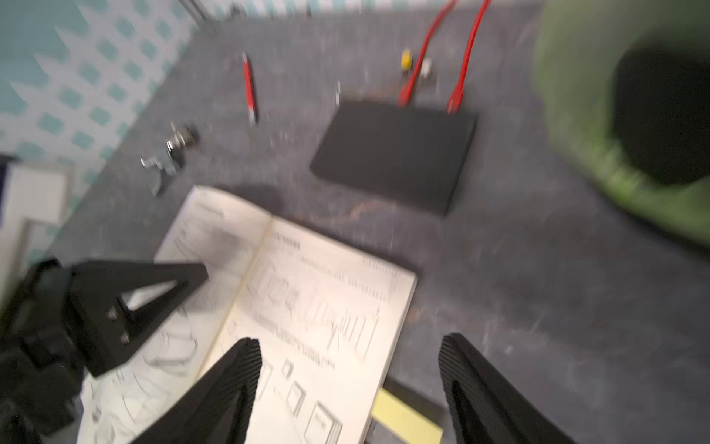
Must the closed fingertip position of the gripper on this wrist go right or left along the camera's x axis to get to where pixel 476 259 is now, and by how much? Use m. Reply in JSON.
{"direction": "right", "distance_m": 0.115}

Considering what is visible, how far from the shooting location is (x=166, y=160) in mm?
423

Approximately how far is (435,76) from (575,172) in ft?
0.602

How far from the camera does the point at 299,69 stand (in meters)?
0.416

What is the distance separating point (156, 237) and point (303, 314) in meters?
0.300

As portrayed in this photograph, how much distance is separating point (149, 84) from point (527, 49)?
0.774 m

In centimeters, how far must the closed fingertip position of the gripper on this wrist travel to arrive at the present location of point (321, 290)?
16.2

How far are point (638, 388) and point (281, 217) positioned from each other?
337 millimetres

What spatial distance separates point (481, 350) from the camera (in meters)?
0.201

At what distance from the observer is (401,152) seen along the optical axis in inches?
10.29

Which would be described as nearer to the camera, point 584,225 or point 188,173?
point 584,225

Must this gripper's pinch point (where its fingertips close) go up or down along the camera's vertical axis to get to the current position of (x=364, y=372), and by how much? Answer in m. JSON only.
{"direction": "down", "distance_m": 0.076}

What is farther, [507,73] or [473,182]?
[507,73]

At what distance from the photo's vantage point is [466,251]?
231 millimetres

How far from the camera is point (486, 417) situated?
0.214ft

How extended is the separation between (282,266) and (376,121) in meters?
0.188

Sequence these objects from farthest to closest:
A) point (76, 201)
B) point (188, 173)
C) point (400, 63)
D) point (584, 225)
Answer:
point (76, 201)
point (188, 173)
point (400, 63)
point (584, 225)

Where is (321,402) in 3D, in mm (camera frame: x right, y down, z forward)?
(-25, 153, 218)

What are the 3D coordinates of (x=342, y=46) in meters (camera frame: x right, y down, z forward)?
(-0.011, -0.252, 0.398)

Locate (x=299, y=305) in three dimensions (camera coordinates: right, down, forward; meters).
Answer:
(-0.052, 0.086, 0.255)

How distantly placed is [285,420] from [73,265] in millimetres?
205

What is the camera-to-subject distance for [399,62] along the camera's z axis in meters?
0.344

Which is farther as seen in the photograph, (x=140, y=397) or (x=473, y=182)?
(x=140, y=397)

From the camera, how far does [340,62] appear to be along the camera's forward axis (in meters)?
0.386

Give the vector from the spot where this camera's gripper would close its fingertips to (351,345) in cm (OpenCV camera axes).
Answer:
(0.1, 5.9, 13.1)

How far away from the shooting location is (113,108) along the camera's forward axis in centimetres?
56.1

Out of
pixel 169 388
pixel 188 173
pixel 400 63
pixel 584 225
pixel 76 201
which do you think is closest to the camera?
pixel 584 225
